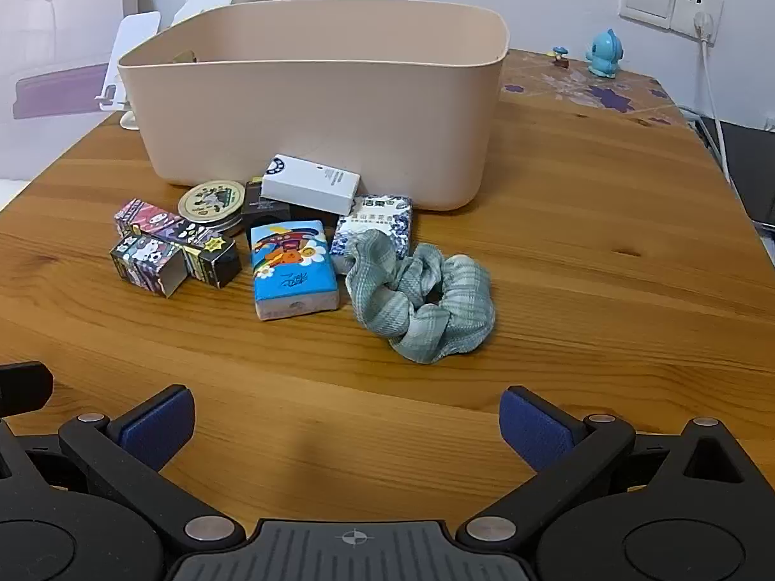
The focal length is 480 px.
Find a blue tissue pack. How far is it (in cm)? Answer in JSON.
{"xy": [293, 269], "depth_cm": 27.8}
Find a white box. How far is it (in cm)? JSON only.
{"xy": [311, 184], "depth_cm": 30.4}
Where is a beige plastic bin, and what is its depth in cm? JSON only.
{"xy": [319, 100], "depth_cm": 28.3}
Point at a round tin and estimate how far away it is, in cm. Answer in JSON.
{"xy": [212, 203], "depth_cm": 33.3}
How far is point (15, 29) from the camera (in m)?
0.698
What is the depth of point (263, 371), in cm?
25.4
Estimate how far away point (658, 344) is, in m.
0.251
